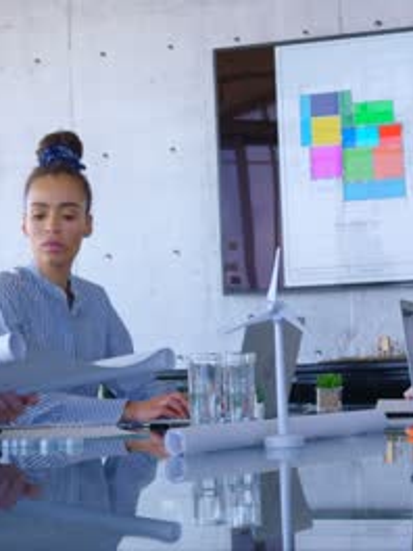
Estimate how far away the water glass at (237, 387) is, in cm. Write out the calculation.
Edge pixels: (238, 353), (240, 421)
Actual size ≈ 12.7 cm
Size in the image = √((240 − 238)² + (421 − 353)²) = 68 px
Focal length ≈ 1130 px
Depth = focal length × actual size ÷ size in the image = 1130 × 12.7 ÷ 68 = 211.0 cm
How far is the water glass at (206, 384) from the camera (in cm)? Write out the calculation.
Edge pixels: (205, 353), (204, 424)
Actual size ≈ 13.1 cm
Size in the image = √((205 − 204)² + (424 − 353)²) = 71 px
Depth = focal length × actual size ÷ size in the image = 1130 × 13.1 ÷ 71 = 208.5 cm
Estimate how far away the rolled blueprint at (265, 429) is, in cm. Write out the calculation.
Edge pixels: (164, 444), (384, 416)
Actual size ≈ 37.1 cm
Size in the image = √((384 − 164)² + (444 − 416)²) = 222 px
Depth = focal length × actual size ÷ size in the image = 1130 × 37.1 ÷ 222 = 188.8 cm
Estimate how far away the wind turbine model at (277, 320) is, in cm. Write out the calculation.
Edge pixels: (279, 246), (290, 447)
Actual size ≈ 33.8 cm
Size in the image = √((290 − 279)² + (447 − 246)²) = 201 px
Depth = focal length × actual size ÷ size in the image = 1130 × 33.8 ÷ 201 = 190.0 cm
